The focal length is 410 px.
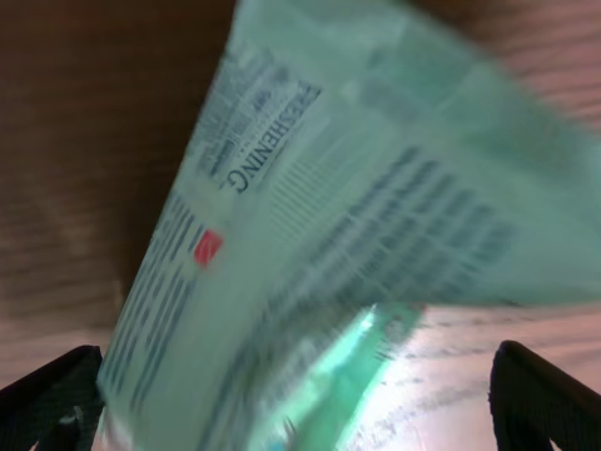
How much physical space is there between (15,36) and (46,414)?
0.237ft

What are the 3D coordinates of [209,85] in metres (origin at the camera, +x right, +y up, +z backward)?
(-0.019, 0.029, -0.083)

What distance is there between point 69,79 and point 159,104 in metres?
0.02

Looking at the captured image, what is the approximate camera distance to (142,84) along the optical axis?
81 mm

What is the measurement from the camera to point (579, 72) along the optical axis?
9.3cm

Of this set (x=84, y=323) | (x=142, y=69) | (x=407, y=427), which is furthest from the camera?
(x=407, y=427)

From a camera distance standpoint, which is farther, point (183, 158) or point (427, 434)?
point (427, 434)

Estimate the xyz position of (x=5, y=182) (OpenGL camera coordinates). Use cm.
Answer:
(-6.5, 1.0, -8.5)

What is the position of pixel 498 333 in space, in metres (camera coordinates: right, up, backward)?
(0.056, -0.031, -0.118)

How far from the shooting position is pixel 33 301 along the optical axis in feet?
0.32

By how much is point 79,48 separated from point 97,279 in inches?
2.07

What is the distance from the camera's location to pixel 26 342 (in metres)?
0.10

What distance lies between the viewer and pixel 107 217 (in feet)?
0.30

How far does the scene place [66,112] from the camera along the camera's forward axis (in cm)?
8.1

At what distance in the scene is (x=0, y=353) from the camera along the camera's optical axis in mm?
101

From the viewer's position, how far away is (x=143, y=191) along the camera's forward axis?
0.294ft

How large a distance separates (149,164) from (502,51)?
8.0cm

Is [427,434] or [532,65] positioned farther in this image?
[427,434]

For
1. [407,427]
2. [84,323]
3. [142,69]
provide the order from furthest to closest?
[407,427], [84,323], [142,69]

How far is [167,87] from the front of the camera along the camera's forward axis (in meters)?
0.08

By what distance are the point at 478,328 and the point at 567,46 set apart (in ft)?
0.24

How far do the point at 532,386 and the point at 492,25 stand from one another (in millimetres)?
73

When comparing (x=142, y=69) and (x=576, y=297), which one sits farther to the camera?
(x=576, y=297)
